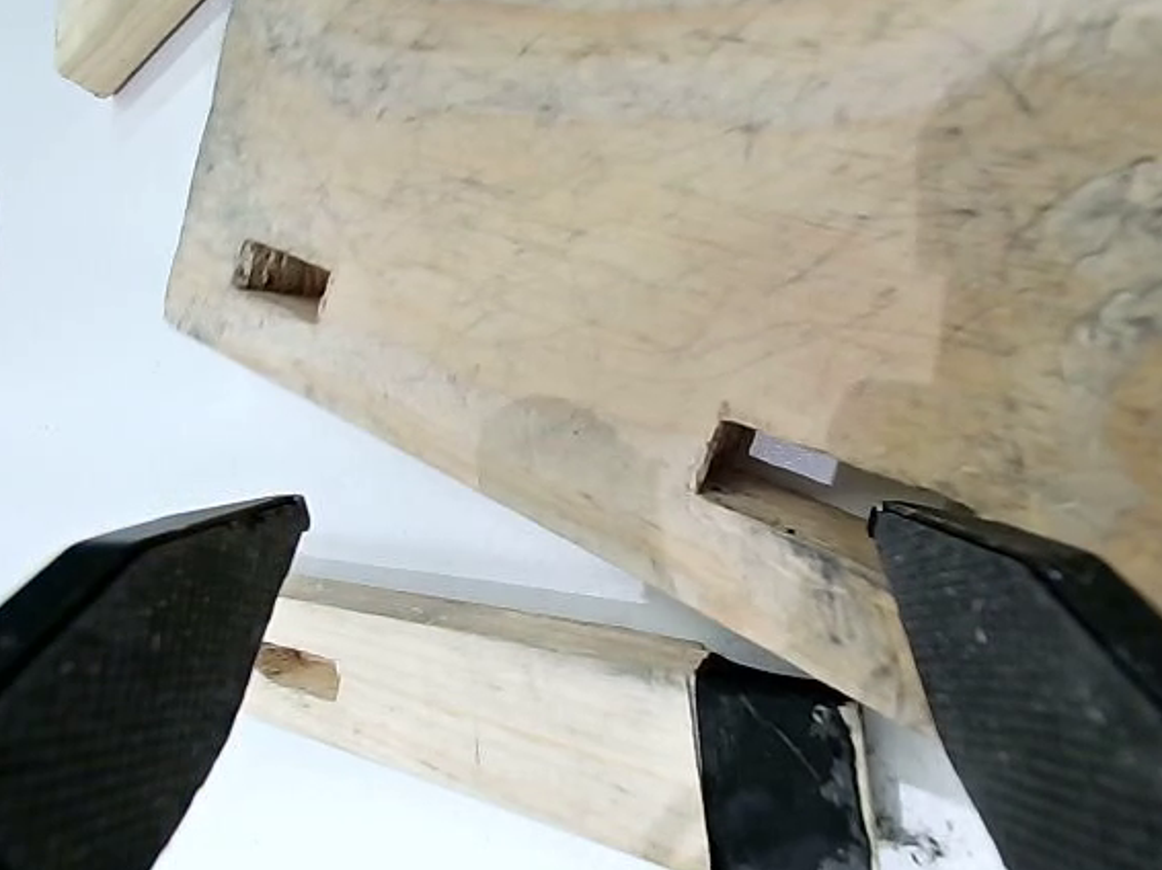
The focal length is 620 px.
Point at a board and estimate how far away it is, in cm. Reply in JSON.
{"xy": [715, 768], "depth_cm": 11.5}
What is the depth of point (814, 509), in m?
0.110
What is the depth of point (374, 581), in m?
0.163
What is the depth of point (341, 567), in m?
0.167
